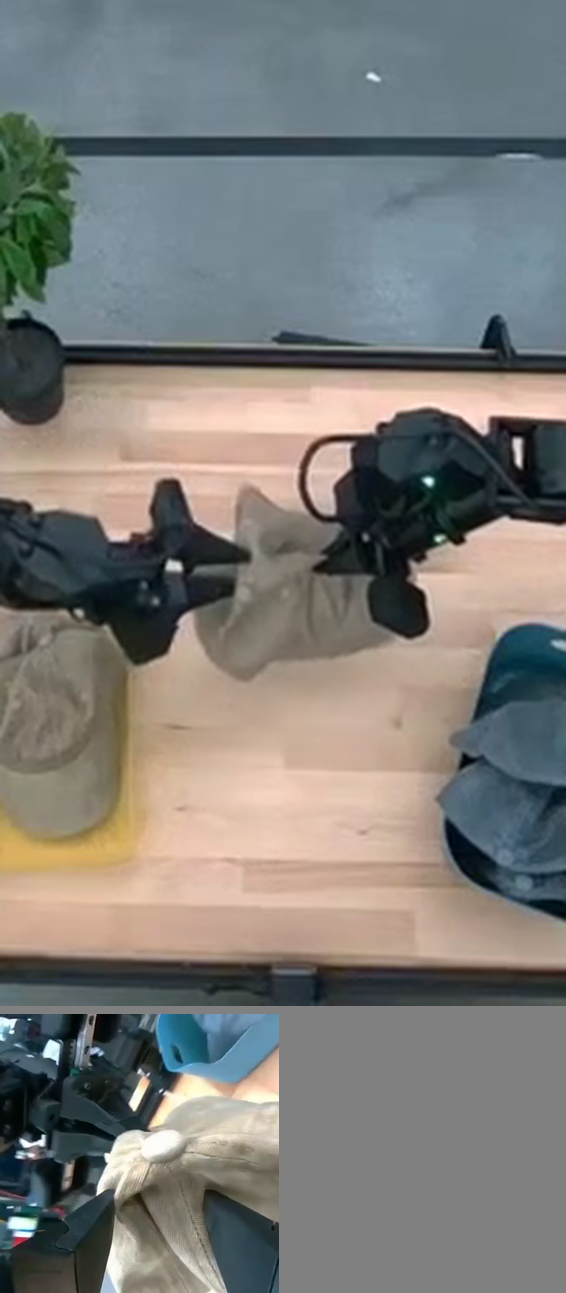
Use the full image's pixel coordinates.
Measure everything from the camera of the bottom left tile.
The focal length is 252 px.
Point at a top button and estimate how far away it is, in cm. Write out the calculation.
Pixel: (159, 1146)
Opposite edges: (141, 1152), (186, 1140)
Size in the image = √((186 − 141)² + (1152 − 1140)²) = 47 px
Real size ≈ 1.9 cm
Depth = focal length × real size / size in the image = 252 × 1.9 / 47 = 10.2 cm
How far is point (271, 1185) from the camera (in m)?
0.108
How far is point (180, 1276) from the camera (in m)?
0.109
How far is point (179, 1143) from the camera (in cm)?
10.1
